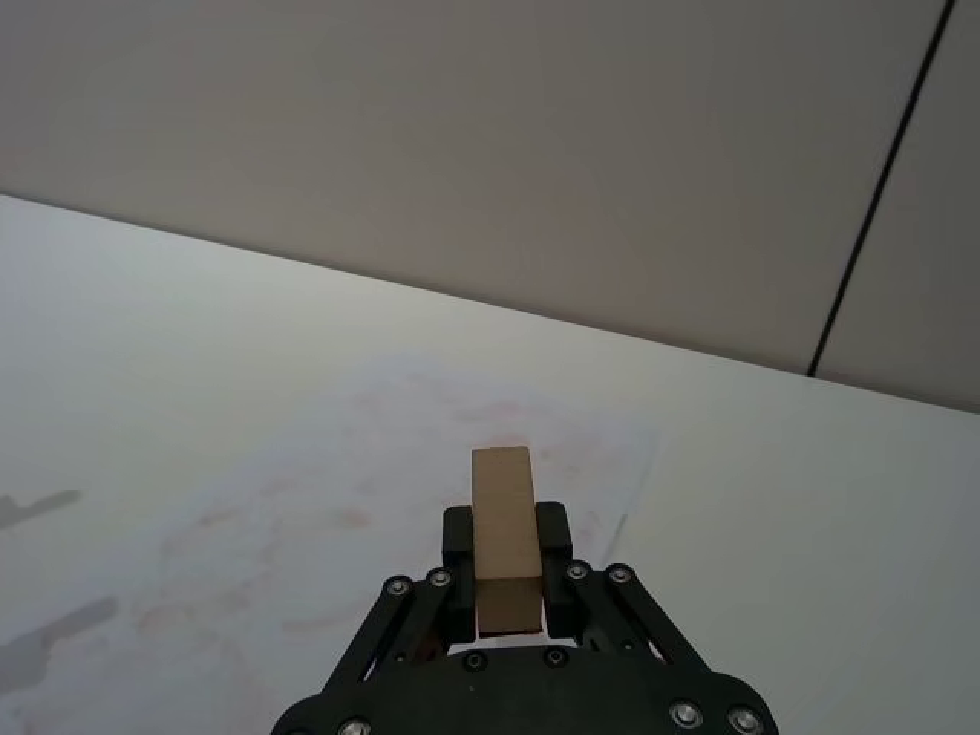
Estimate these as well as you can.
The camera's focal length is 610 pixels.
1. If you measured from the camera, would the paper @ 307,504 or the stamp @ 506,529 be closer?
That's the stamp.
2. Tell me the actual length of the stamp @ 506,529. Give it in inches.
I make the stamp @ 506,529 about 2.1 inches.
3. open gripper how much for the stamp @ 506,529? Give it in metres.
About 0.018 metres across.
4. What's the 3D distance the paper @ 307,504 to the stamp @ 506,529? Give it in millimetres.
It comes to 175 millimetres.
